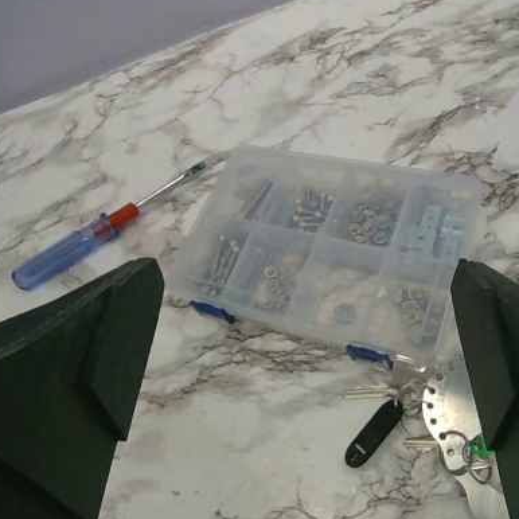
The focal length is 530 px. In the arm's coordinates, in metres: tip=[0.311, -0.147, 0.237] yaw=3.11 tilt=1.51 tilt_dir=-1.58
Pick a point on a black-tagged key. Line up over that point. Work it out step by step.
Black-tagged key: pixel (389, 414)
Going straight down, the gripper lands at: (399, 444)
Offset right in the picture: about -0.005 m
Offset up in the picture: about 0.017 m
Picture right, in the arm's axes = (cos(yaw), sin(yaw)) = (cos(3.11), sin(3.11)) = (-1.000, 0.032)
Picture up, in the arm's axes = (-sin(yaw), cos(yaw)) = (-0.032, -1.000)
Move = offset right * picture right + offset up * picture up = -0.005 * (-1.000, 0.032) + 0.017 * (-0.032, -1.000) = (0.004, -0.017) m
Goal = tip + move = (0.311, -0.147) + (0.004, -0.017) = (0.315, -0.164) m
Length of the move = sqrt(0.004^2 + (-0.017)^2) = 0.017 m
Already lined up (within 0.02 m)? 0.017 < 0.02, so yes
